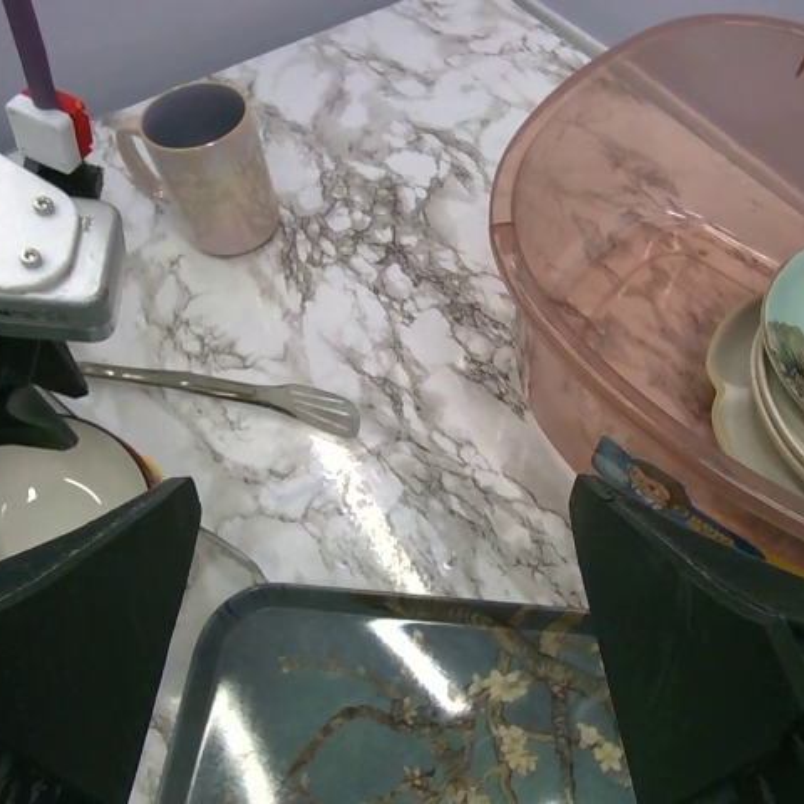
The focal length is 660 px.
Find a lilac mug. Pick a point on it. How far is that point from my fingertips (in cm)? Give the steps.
Where the fingertips would meet: at (381, 492), depth: about 14.9 cm
Lilac mug: at (196, 129), depth: about 53.1 cm
Ahead = object depth - fingertip depth = 53.1 - 14.9 = 38.2 cm
Right of the fingertips: about -16.6 cm
Down from the fingertips: about -24.4 cm
Distance = sqrt(ahead^2 + right^2 + down^2) = sqrt(38.2^2 + (-16.6)^2 + (-24.4)^2) = 48.3 cm
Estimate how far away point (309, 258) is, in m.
0.576
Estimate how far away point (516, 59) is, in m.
0.712
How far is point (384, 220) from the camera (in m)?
0.595
